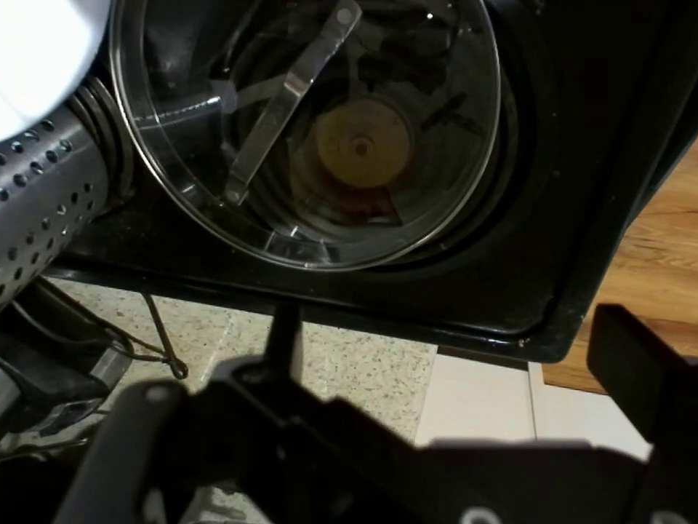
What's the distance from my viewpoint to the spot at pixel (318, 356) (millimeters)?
About 555 mm from the camera.

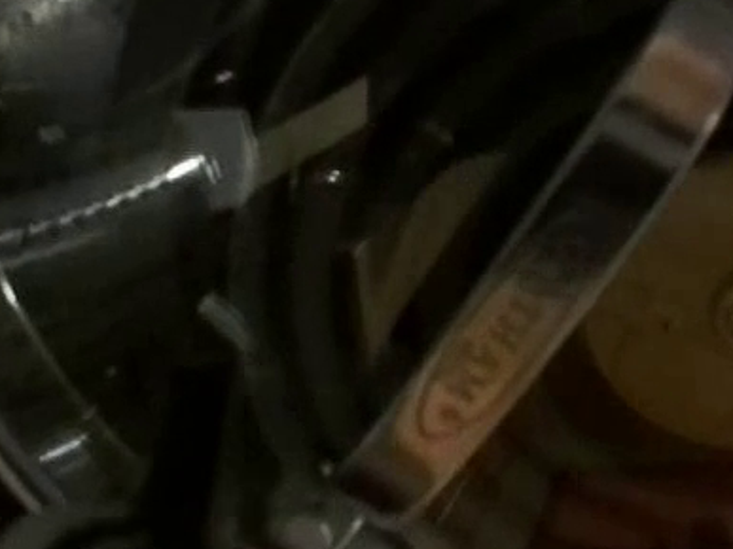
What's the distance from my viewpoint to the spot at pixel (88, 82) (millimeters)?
About 250 mm from the camera.

